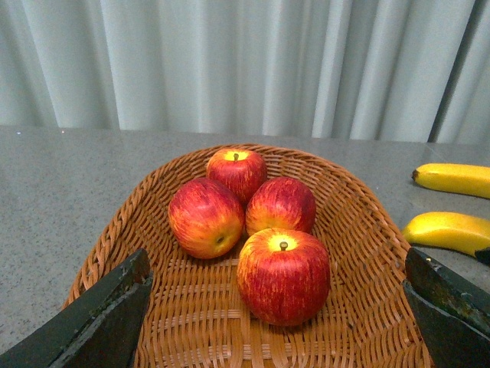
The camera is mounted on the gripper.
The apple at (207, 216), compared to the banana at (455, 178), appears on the left side in the image.
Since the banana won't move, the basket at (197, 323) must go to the right in the image to meet it.
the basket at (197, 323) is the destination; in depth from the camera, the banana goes closer
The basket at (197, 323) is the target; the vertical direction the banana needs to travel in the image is down.
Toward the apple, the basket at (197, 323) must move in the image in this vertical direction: up.
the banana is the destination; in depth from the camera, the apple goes farther
